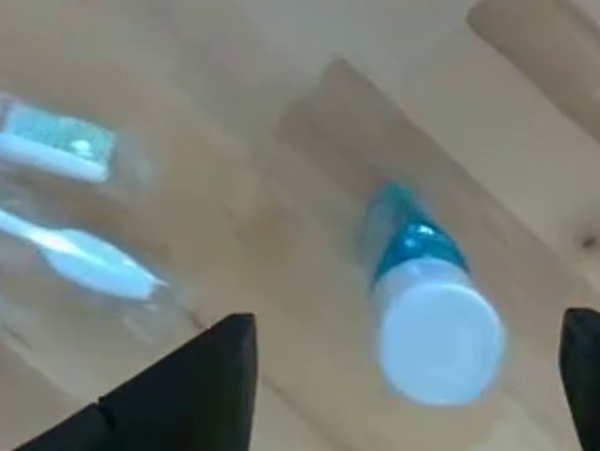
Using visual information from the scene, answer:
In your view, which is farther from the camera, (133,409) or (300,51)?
(300,51)

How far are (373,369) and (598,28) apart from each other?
0.403 ft

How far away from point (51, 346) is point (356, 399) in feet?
0.317

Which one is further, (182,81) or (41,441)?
(182,81)

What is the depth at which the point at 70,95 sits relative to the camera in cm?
20.3

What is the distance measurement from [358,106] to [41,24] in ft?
0.304

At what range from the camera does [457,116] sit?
0.199m

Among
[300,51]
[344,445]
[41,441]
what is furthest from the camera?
[344,445]

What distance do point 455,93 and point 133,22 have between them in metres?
0.094

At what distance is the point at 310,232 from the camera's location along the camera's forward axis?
208 mm

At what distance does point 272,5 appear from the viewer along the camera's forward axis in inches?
7.69

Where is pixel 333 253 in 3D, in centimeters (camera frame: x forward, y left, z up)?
(20.9, -1.1, -0.9)

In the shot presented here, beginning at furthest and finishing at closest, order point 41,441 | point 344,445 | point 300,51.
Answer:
1. point 344,445
2. point 300,51
3. point 41,441

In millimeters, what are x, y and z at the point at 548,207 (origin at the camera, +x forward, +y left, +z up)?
(202, -76, 5)

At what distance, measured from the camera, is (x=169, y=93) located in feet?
0.662

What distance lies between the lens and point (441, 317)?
0.117 meters

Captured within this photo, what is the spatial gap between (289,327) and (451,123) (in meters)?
0.079

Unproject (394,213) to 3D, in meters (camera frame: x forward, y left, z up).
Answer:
(0.205, -0.029, 0.004)

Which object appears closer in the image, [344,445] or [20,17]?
[20,17]

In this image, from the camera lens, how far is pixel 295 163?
0.204m

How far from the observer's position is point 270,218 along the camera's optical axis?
0.682 ft

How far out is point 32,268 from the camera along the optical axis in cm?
21.2

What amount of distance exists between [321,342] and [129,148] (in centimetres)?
8.2
